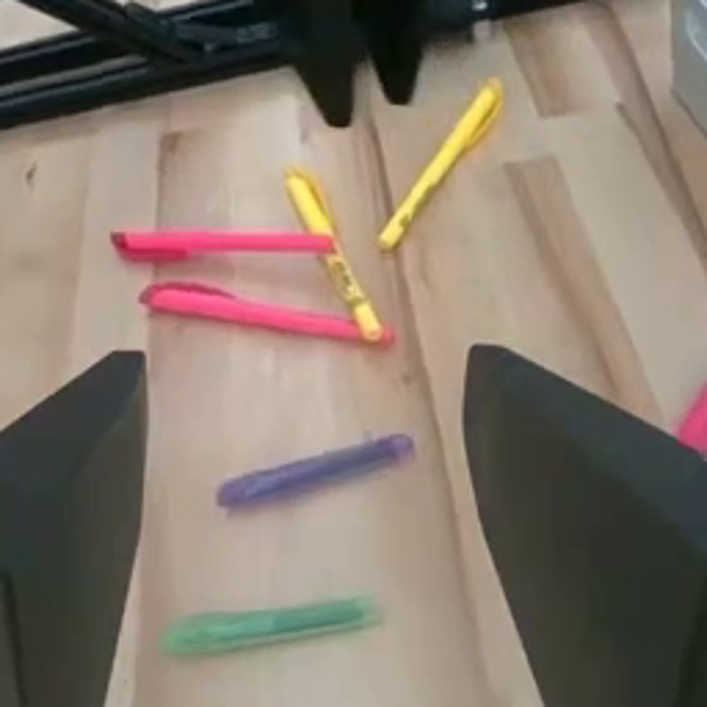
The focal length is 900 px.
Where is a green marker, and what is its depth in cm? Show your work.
Location: (214, 631)
Edges: (163, 638), (377, 614)
Apparent size = √((377 - 163)² + (638 - 614)²) = 215 px
Physical size ≈ 8.9 cm
Distance = focal length × physical size / apparent size = 900 × 8.9 / 215 = 37.3 cm
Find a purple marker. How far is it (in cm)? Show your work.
Location: (274, 484)
Edges: (220, 498), (412, 446)
Apparent size = √((412 - 220)² + (498 - 446)²) = 199 px
Physical size ≈ 8.9 cm
Distance = focal length × physical size / apparent size = 900 × 8.9 / 199 = 40.3 cm
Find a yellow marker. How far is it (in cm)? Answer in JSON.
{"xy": [484, 111], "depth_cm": 52.0}
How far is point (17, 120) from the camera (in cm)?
64.1
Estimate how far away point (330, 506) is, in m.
0.391
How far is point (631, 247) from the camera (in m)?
0.442
